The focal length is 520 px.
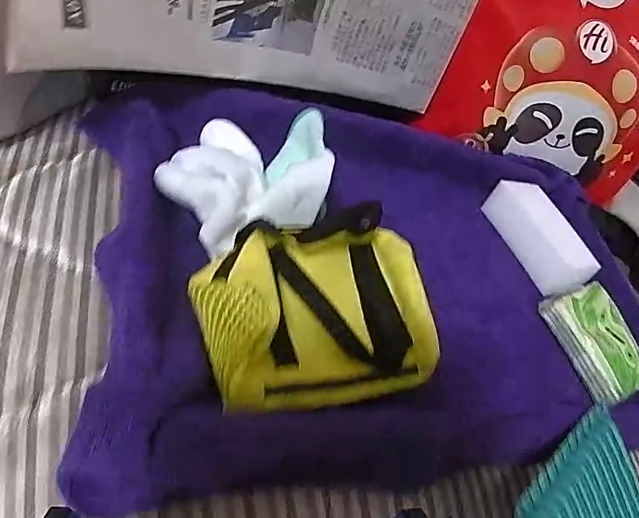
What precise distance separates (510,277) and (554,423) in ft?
0.43

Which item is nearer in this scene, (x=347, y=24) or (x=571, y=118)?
(x=347, y=24)

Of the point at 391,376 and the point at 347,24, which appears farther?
the point at 347,24

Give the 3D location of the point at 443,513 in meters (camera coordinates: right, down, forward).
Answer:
(0.056, 0.103, 0.196)

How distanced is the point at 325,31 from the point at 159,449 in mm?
247

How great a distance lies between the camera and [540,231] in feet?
1.07

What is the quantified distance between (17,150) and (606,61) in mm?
398

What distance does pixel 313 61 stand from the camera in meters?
0.30

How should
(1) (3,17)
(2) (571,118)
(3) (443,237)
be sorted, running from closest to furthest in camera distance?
1. (1) (3,17)
2. (3) (443,237)
3. (2) (571,118)

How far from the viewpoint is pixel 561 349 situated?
298 millimetres

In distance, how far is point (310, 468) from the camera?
17.1cm

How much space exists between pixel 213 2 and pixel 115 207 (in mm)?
124

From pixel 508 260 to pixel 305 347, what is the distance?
0.635 feet

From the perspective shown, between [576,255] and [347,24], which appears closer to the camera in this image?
[347,24]

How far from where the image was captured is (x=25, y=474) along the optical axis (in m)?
0.15

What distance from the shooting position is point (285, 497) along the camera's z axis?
177 millimetres

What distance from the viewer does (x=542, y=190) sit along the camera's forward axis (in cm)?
38.1

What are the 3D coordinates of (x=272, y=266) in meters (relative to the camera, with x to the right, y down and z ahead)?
(-0.019, 0.003, 0.209)

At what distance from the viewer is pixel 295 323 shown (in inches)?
8.11

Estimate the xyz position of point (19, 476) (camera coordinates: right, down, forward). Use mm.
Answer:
(-103, 72, 145)

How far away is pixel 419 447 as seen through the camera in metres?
0.18

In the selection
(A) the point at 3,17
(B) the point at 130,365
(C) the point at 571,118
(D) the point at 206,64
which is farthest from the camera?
(C) the point at 571,118

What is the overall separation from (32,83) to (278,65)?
13.6cm
